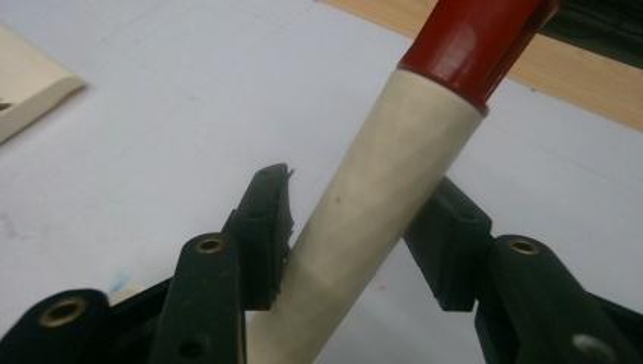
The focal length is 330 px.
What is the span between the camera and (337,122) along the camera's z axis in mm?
229

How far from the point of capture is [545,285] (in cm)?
5.9

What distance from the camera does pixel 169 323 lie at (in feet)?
0.17

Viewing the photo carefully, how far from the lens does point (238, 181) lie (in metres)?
0.21

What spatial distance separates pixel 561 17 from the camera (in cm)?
131.4

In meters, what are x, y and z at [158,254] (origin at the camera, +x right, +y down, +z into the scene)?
(-0.091, 0.041, 0.185)

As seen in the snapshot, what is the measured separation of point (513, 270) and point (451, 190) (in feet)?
0.09

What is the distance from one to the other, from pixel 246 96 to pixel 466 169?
162 mm

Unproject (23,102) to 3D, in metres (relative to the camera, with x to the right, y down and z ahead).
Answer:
(-0.205, -0.055, 0.225)

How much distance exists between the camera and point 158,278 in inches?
7.00

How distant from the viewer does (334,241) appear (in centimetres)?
8.3

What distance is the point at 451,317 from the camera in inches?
6.39

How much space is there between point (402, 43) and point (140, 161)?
218 mm

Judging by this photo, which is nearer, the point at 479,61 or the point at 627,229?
the point at 479,61

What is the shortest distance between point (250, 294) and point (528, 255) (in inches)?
2.43

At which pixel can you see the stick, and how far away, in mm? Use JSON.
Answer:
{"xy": [379, 211], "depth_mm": 80}

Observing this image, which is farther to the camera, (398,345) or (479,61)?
(398,345)

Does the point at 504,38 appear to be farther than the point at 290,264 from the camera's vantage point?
No
